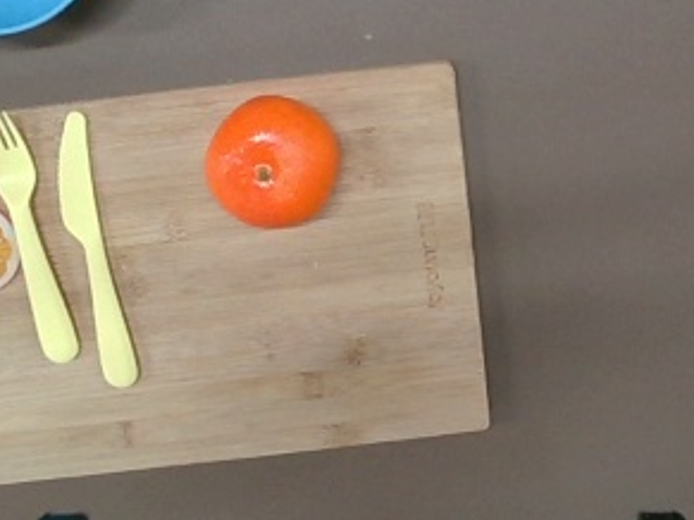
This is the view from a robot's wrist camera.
Q1. What is the true 3D distance from the surface at [51, 294] to the surface at [361, 342]?
A1. Approximately 19.3 centimeters

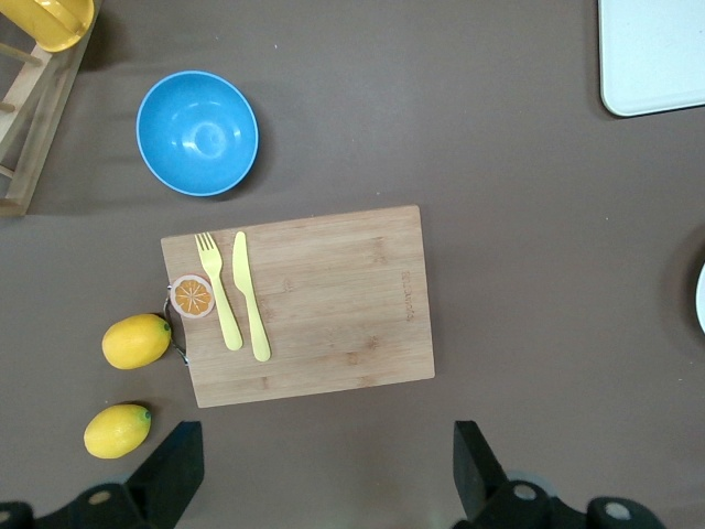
Q2. What is the true 3D distance from the surface at [73, 129] to the surface at [384, 475]?
A2. Approximately 62.4 centimeters

